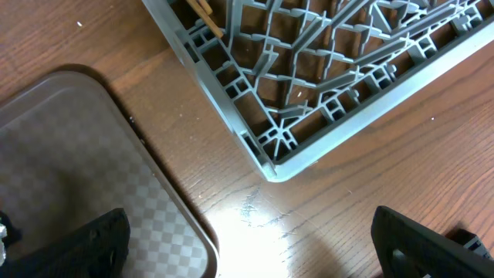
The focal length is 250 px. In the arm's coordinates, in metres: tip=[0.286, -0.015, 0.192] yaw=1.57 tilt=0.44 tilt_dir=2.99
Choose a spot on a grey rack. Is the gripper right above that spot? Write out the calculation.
Grey rack: at (451, 11)
Where the gripper would land: (233, 167)
Gap right in the image ≈ 0.220 m
Gap up in the image ≈ 0.165 m
Image right, in the arm's axes = (cos(yaw), sin(yaw)) = (cos(1.57), sin(1.57)) = (0.001, 1.000)
Image up, in the arm's axes = (-sin(yaw), cos(yaw)) = (-1.000, 0.001)
Move = gap right × image right + gap up × image up = 0.220 × (0.001, 1.000) + 0.165 × (-1.000, 0.001) = (-0.165, 0.220) m
Target = tip + move = (0.286, -0.015) + (-0.165, 0.220) = (0.121, 0.205) m
Distance to move = √((-0.165)² + 0.220²) = 0.275 m
Lined up (within 0.02 m)? 0.275 ≥ 0.02, so no
